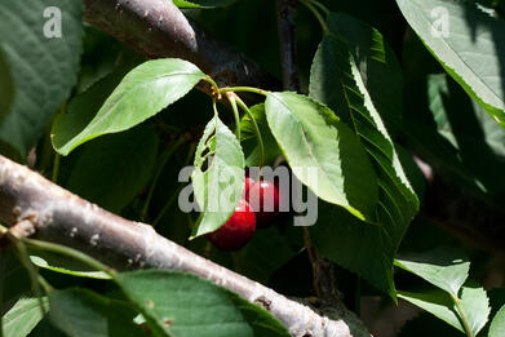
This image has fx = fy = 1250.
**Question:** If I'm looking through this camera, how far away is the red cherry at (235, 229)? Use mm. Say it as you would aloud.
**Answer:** five hundred two millimetres

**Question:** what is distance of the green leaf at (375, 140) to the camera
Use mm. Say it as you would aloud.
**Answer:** four hundred ninety-eight millimetres

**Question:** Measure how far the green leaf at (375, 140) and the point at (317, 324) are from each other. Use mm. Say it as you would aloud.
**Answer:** seventy-eight millimetres

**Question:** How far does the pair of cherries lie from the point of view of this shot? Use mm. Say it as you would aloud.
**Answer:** five hundred four millimetres

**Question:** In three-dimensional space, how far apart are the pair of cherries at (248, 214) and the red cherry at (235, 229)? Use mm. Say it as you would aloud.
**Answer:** eight millimetres

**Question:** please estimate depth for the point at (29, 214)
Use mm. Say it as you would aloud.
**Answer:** four hundred twenty-four millimetres

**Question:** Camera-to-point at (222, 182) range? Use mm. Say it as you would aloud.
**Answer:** four hundred sixty-two millimetres

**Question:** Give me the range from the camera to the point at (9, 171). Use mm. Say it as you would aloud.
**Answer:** four hundred twenty-eight millimetres

